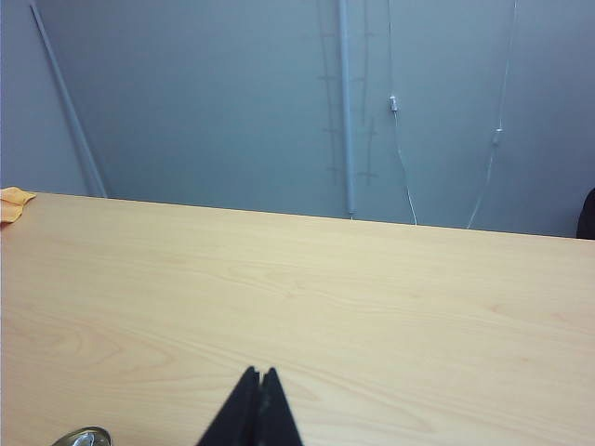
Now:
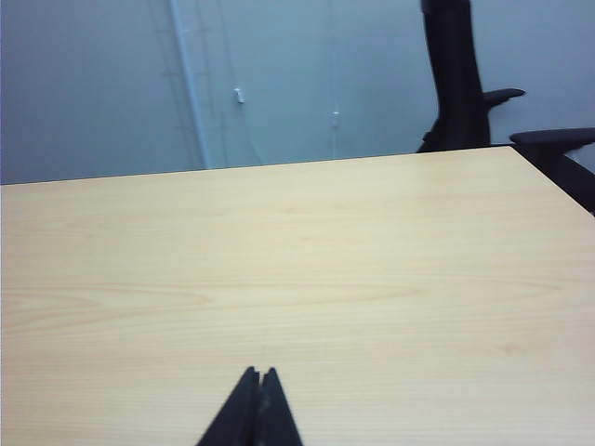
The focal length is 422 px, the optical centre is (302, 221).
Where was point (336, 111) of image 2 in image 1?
[499, 128]
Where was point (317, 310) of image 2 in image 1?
out of view
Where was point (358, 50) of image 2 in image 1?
[538, 64]
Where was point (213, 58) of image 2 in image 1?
[373, 63]
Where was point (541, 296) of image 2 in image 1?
out of view
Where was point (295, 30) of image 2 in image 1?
[467, 38]
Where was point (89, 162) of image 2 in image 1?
[242, 153]
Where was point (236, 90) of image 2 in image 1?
[392, 98]
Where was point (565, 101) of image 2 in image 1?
out of view
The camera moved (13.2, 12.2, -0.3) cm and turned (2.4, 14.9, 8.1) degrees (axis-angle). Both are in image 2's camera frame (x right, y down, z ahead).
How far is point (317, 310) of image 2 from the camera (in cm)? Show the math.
In image 1: out of view, so can't triangulate
Depth by eye ≈ 38.3 cm
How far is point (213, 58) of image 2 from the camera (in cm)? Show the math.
In image 1: (373, 63)
Lens distortion: small
Corrected for the turn = (373, 63) rotated by (-2.4, -14.9, -8.1) degrees = (241, 83)
Parallax in x = 241 - 213 = 28 px
Pixels from centre = 241 - 302 = -61 px
Depth = (focal length × move right - pixels from centre × move ahead) / parallax = (422 × 13.2 - (-61) × (-0.3)) / 28 = (5570.4 - 18.3) / 28 = 5552.1 / 28 = 198.3 cm
